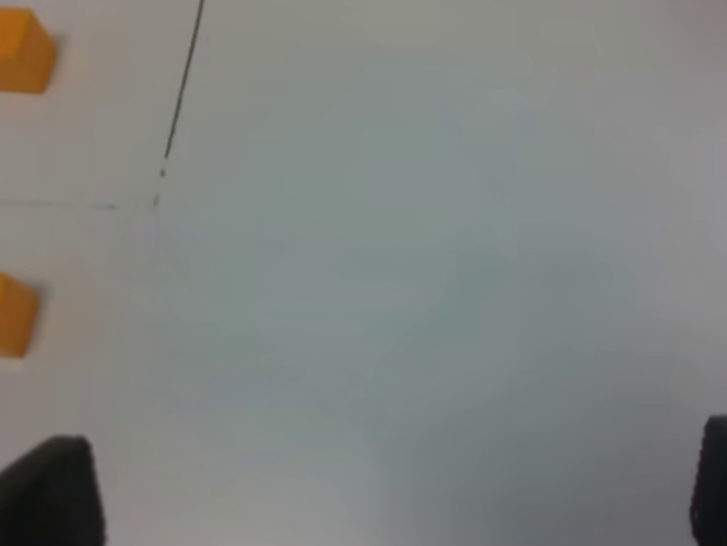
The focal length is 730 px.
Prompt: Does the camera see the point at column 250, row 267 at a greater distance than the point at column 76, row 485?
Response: Yes

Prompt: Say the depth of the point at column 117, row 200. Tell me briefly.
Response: 17.9 inches.

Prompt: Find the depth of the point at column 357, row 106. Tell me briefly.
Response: It's 18.6 inches away.

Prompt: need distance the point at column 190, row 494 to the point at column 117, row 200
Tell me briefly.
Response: 7.3 inches or so.

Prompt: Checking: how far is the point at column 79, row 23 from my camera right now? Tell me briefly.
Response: The depth is 19.9 inches.

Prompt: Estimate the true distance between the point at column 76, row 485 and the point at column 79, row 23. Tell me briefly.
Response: roughly 18.5 inches

